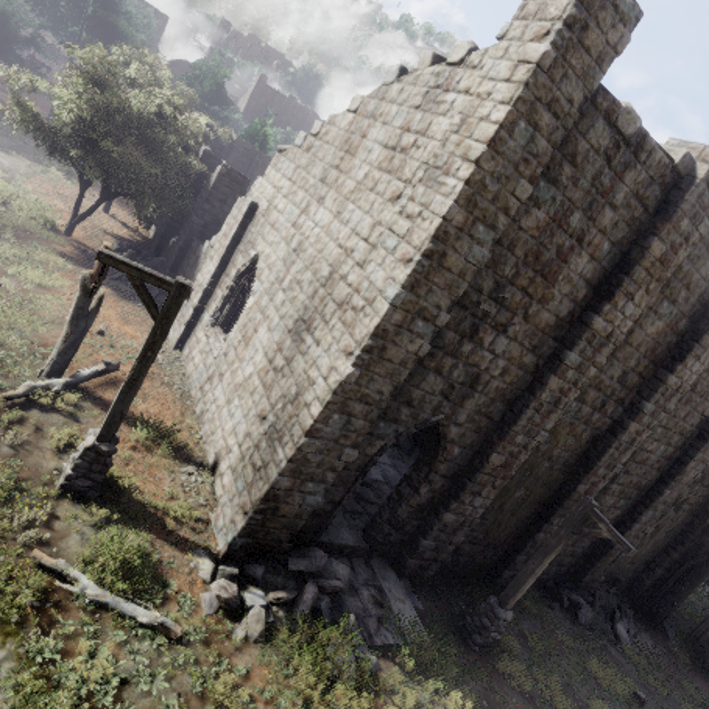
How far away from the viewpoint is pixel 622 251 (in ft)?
35.2

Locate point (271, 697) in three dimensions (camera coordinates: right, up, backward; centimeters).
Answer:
(-134, -560, -826)

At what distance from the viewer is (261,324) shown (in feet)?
44.2

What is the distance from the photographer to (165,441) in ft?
40.8

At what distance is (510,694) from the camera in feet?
38.4

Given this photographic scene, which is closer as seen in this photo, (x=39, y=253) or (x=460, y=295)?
(x=460, y=295)

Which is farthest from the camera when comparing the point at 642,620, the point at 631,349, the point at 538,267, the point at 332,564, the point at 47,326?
the point at 642,620

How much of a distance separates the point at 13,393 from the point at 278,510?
6.40 meters

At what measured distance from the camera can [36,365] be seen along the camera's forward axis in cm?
1293

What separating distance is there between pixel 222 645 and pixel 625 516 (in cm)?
1515

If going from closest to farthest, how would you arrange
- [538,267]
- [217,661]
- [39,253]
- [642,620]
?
1. [217,661]
2. [538,267]
3. [39,253]
4. [642,620]

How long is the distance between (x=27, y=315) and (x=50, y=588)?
9.37m

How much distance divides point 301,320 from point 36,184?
2220cm

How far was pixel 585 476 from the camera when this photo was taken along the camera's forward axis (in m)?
14.4

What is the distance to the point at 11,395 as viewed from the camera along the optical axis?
437 inches

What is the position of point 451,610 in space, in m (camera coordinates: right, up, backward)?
(2.62, -6.88, -13.42)

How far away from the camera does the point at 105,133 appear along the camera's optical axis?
1917cm

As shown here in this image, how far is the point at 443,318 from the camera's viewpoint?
9.30 m

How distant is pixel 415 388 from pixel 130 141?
15222mm

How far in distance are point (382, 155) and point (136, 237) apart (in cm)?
2060

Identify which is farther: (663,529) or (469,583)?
(663,529)

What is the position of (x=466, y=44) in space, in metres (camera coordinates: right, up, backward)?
(2.19, 6.04, -9.58)
